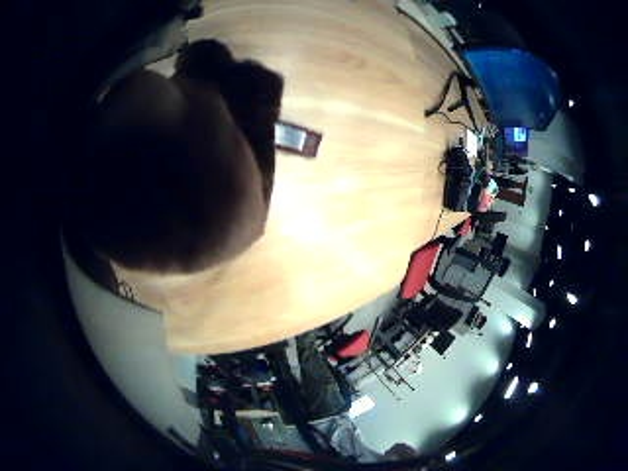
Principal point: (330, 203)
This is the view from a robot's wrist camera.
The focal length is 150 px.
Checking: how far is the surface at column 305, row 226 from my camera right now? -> 6.3 in
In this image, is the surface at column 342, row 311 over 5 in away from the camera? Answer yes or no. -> Yes
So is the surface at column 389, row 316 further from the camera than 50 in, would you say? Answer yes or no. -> Yes
